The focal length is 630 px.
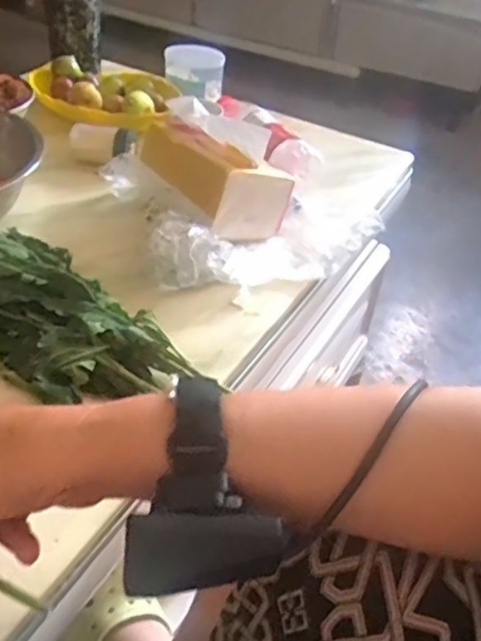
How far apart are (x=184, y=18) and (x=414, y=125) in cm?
100.7

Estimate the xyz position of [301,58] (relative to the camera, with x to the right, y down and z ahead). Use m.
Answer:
(0.220, -0.950, 2.236)

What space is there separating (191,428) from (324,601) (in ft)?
0.362

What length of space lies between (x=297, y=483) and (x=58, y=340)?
11.16 inches

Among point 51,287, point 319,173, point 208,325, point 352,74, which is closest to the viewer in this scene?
point 51,287

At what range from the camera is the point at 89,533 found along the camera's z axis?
426 mm

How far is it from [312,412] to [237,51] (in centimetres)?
234.0

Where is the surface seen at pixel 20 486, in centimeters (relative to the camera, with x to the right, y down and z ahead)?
(-10.5, 7.9, 30.6)

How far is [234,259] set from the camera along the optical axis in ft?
2.079

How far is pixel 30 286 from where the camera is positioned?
53.7 cm

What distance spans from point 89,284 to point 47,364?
0.306 feet

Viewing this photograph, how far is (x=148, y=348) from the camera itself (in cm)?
51.5

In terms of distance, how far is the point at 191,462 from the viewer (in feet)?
0.990

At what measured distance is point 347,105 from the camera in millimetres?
2459

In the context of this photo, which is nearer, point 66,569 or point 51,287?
point 66,569

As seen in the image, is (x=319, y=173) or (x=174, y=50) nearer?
(x=319, y=173)

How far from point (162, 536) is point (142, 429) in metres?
0.050

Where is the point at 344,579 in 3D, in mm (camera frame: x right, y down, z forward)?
(52, 129, 320)

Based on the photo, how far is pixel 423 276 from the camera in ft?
5.632

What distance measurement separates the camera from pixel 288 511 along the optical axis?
300 mm

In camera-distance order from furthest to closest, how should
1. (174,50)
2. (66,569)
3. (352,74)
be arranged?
(352,74)
(174,50)
(66,569)

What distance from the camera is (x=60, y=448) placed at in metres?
0.304

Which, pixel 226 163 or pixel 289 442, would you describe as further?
pixel 226 163
